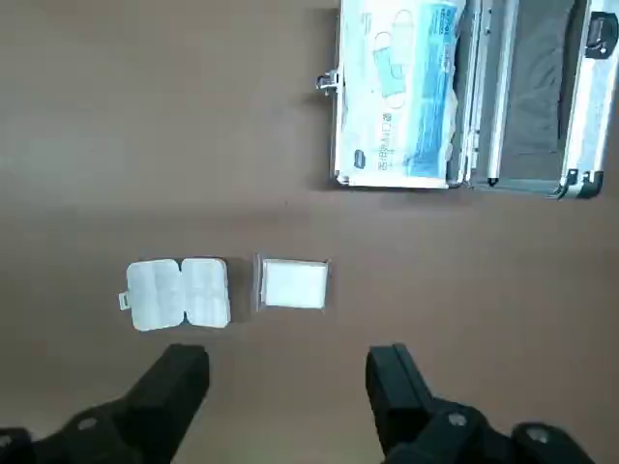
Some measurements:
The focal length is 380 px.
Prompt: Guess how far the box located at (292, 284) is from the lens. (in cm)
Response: 57.8 centimetres.

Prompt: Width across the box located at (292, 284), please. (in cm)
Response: 7.5 centimetres.

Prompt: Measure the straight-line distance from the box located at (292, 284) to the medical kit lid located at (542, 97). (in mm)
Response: 395 millimetres.

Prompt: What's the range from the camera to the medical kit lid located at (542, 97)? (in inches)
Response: 14.3 inches.

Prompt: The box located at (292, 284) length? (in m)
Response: 0.119 metres.

